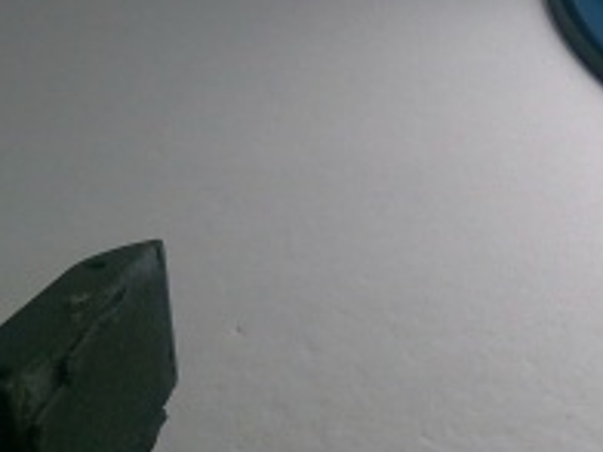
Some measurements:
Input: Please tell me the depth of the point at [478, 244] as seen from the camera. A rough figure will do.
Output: Somewhere near 0.16 metres.
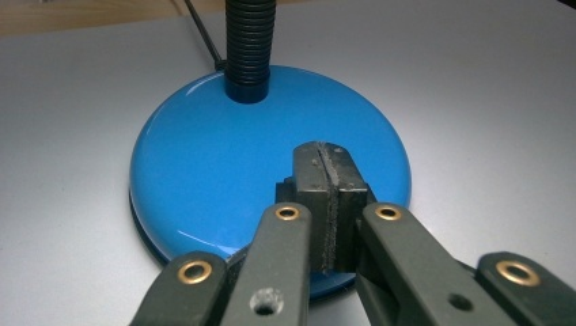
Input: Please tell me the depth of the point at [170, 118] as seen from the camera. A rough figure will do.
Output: Somewhere near 0.15 metres.
